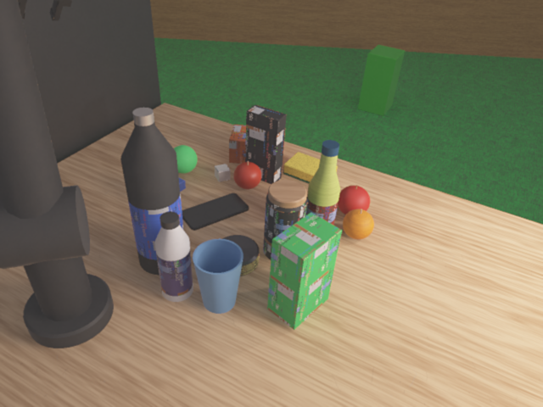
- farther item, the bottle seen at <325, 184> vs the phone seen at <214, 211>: the phone
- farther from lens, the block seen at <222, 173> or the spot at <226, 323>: the block seen at <222, 173>
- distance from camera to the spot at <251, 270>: 85 centimetres
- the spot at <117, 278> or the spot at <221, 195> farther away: the spot at <221, 195>
